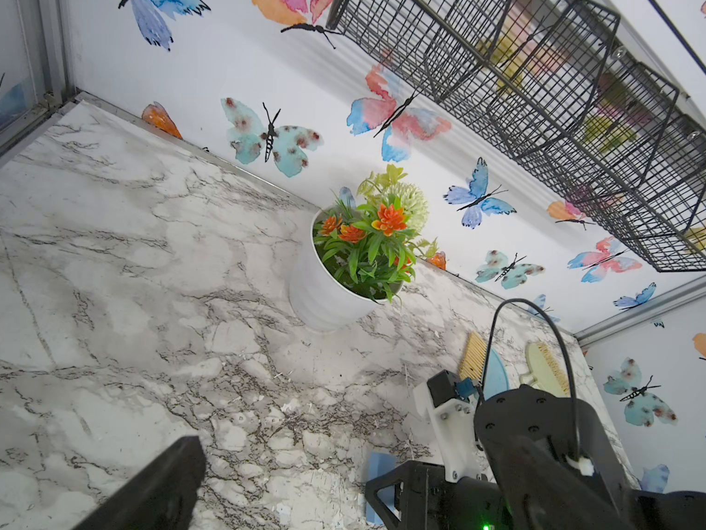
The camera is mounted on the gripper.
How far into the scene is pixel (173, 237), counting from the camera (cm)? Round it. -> 37
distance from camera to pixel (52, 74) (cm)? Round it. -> 40
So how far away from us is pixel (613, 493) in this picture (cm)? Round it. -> 17
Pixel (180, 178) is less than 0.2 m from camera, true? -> No
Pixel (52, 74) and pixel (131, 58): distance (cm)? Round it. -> 10
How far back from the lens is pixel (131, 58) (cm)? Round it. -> 41
